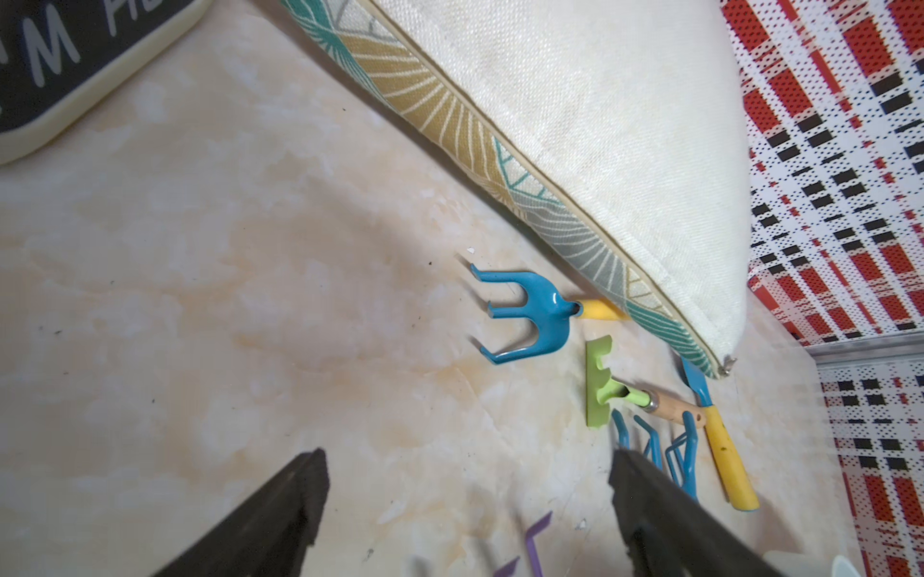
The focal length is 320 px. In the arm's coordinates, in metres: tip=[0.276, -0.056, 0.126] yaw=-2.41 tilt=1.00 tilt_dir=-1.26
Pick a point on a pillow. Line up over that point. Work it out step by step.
Pillow: pixel (579, 103)
Spot straight below the gripper: (356, 451)
Error right in the picture ≈ 0.060 m
Error up in the picture ≈ 0.161 m
Picture right, in the arm's axes = (cos(yaw), sin(yaw)) = (cos(-2.41), sin(-2.41)) = (-0.744, -0.668)
Picture up, in the arm's axes = (-sin(yaw), cos(yaw)) = (0.668, -0.744)
Move = error right × picture right + error up × picture up = 0.060 × (-0.744, -0.668) + 0.161 × (0.668, -0.744) = (0.063, -0.160) m
New position = tip + move = (0.276, -0.056) + (0.063, -0.160) = (0.339, -0.216) m
Distance to move = √(0.063² + (-0.160)²) = 0.172 m
Already lined up (within 0.02 m)? 0.172 ≥ 0.02, so no
